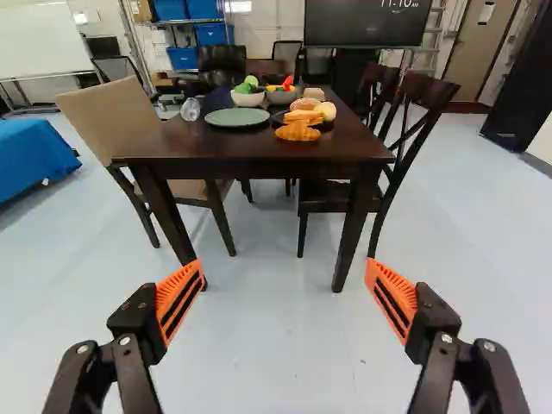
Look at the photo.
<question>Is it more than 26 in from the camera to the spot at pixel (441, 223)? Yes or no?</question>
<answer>Yes.</answer>
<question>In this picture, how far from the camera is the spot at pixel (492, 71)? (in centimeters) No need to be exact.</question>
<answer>388 cm.</answer>
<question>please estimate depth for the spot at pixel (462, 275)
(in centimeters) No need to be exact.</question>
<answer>107 cm.</answer>
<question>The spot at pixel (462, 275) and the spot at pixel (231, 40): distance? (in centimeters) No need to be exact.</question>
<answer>407 cm.</answer>
